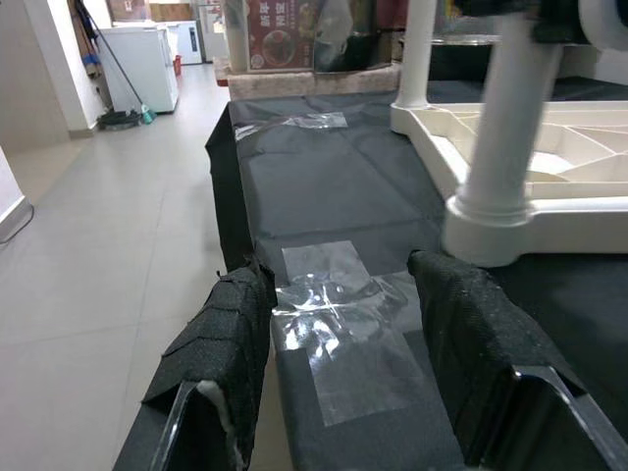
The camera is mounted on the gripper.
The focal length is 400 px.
Compute the depth of the spot at pixel (506, 93) in camera coordinates.
=> 22.9 cm
How far from the camera would you say the spot at pixel (247, 138) is?
=> 54.8 cm
Calculate the distance from the spot at pixel (392, 144) to the spot at pixel (386, 291).
=> 30.0 cm
